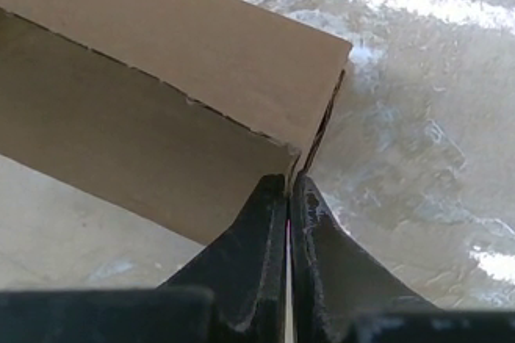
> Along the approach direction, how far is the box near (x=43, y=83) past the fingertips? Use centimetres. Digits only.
3.8
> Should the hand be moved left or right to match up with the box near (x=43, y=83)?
left
